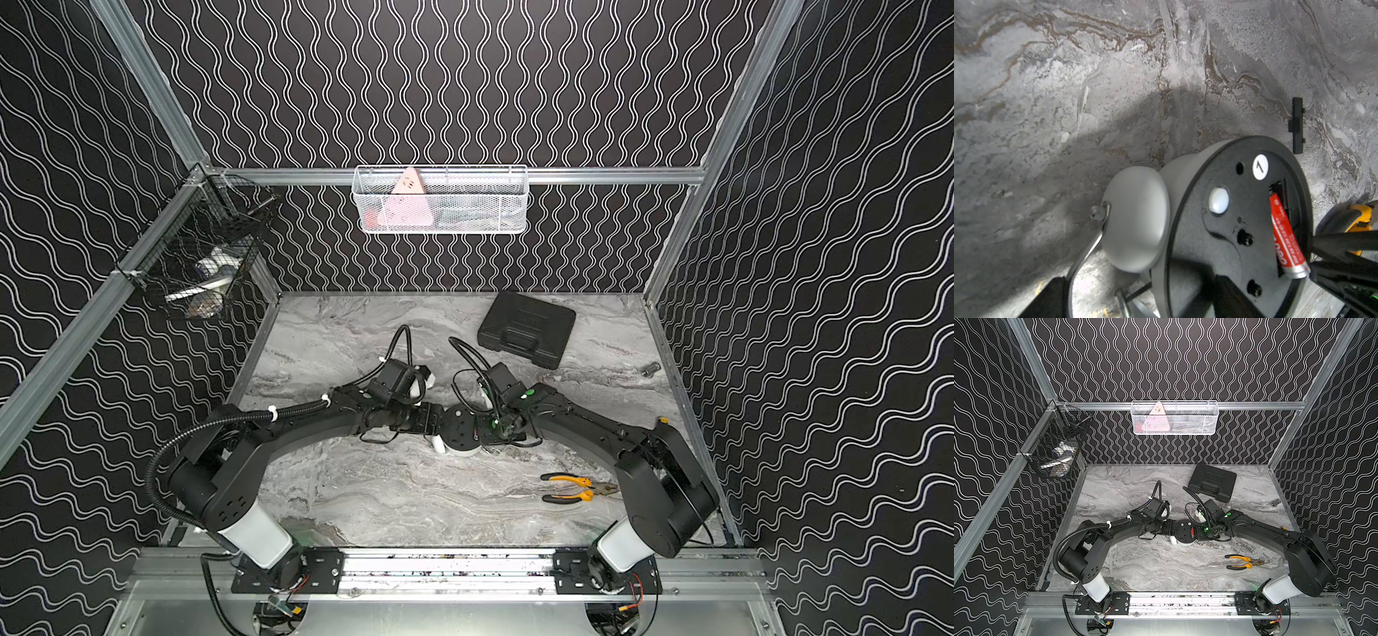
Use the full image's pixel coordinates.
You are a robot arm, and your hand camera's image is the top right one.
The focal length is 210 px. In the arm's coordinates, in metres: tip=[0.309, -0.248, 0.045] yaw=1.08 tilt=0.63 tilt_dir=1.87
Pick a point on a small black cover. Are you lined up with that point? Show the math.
Small black cover: at (1298, 124)
Going straight down, the gripper lands at: (1143, 290)
Offset right in the image ≈ 0.194 m
Offset up in the image ≈ 0.093 m
Image right, in the arm's axes = (cos(yaw), sin(yaw)) = (cos(1.08), sin(1.08)) = (0.471, 0.882)
Image up, in the arm's axes = (-sin(yaw), cos(yaw)) = (-0.882, 0.471)
Move = offset right × image right + offset up × image up = 0.194 × (0.471, 0.882) + 0.093 × (-0.882, 0.471) = (0.009, 0.215) m
Goal = tip + move = (0.309, -0.248) + (0.009, 0.215) = (0.318, -0.033) m
Length of the move = √(0.009² + 0.215²) = 0.215 m
Lined up (within 0.02 m)? 0.215 ≥ 0.02, so no
